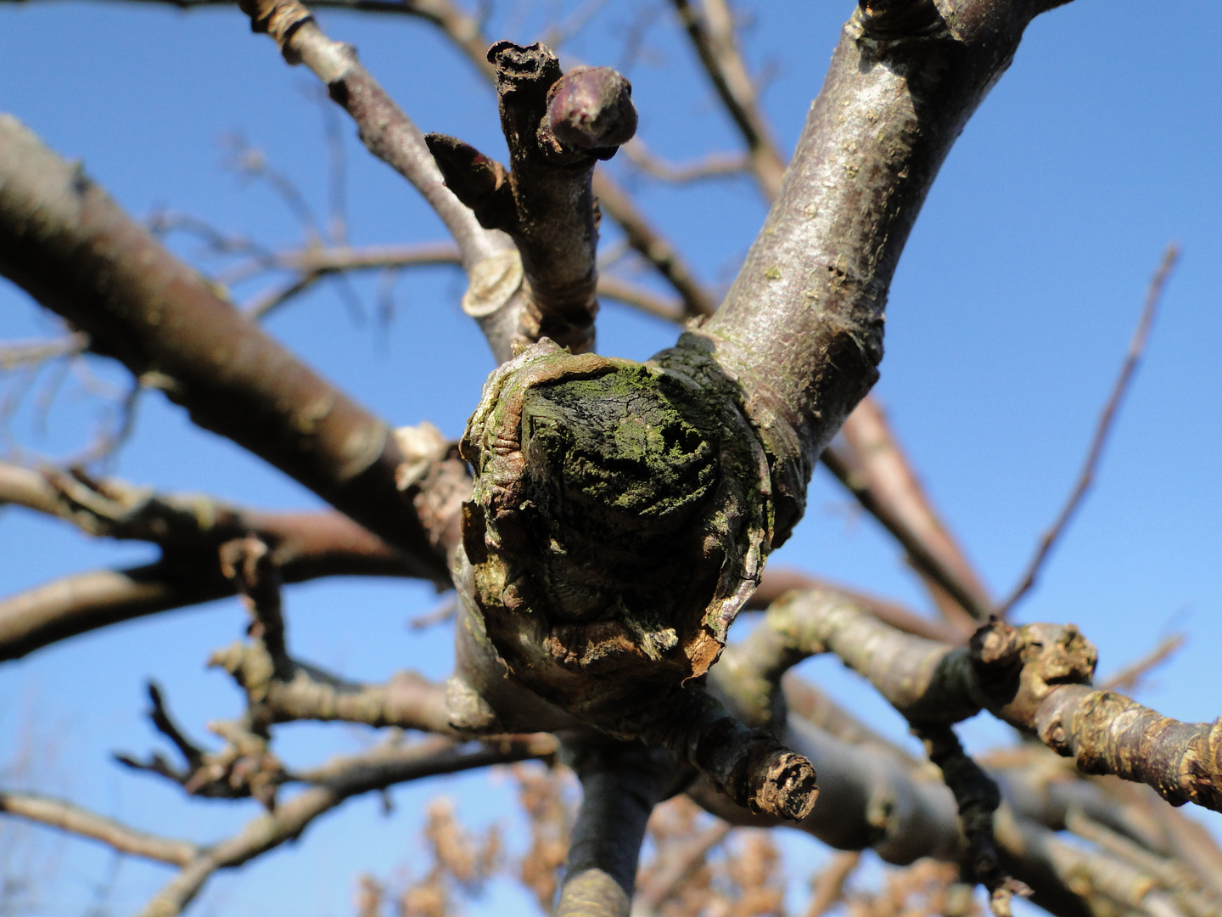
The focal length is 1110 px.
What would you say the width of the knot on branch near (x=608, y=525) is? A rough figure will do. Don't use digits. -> two inches
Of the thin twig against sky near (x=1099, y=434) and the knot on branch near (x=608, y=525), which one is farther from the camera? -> the thin twig against sky
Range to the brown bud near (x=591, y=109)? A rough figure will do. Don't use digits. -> five inches
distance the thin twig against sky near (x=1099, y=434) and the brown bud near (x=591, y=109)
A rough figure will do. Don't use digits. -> nine inches
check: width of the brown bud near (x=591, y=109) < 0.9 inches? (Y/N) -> Y
